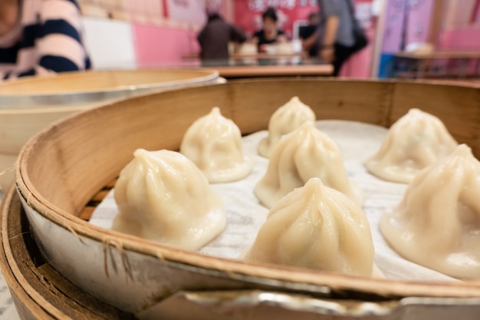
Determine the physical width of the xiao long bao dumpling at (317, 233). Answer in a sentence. The real width of the xiao long bao dumpling at (317, 233) is roughly 4.6 centimeters.
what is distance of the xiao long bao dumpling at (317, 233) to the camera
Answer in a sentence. The xiao long bao dumpling at (317, 233) sits 18.3 centimeters from the camera.
